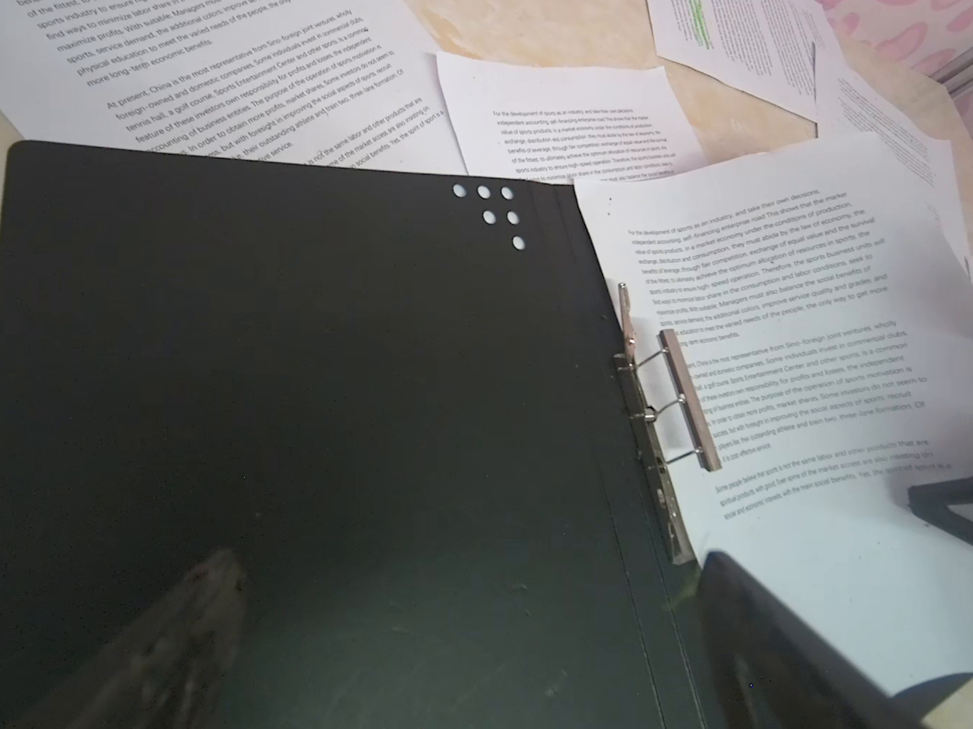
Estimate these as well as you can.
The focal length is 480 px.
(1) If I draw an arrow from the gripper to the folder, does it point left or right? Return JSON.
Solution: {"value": "left"}
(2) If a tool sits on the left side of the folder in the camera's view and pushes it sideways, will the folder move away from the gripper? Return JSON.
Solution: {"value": "no"}
